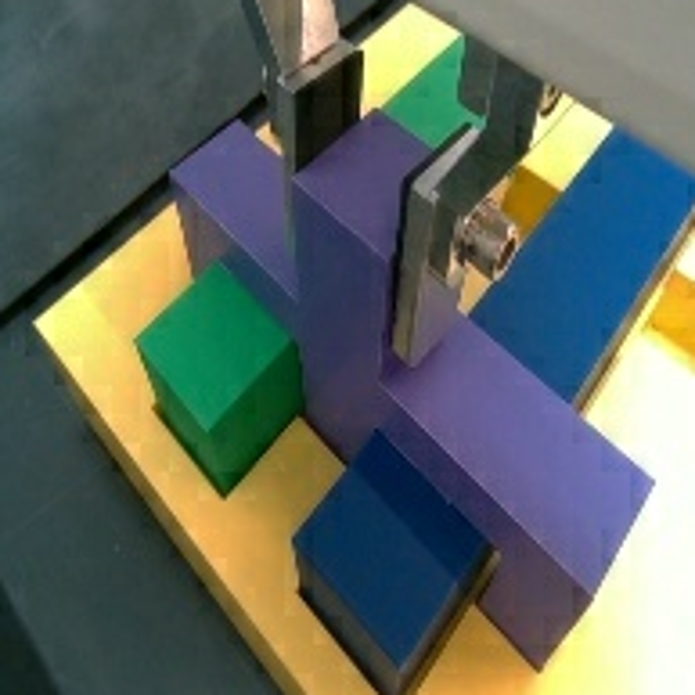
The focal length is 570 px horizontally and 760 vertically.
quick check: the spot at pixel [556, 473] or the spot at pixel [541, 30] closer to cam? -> spot at pixel [541, 30]
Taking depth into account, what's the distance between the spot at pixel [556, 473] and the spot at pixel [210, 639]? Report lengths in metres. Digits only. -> 0.141
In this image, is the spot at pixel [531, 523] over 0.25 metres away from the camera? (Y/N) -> N
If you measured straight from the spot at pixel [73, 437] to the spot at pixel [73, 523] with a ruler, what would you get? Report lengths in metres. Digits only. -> 0.034
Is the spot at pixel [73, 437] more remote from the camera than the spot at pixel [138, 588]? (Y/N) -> Y
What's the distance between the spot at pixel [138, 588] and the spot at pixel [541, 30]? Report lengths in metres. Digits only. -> 0.209
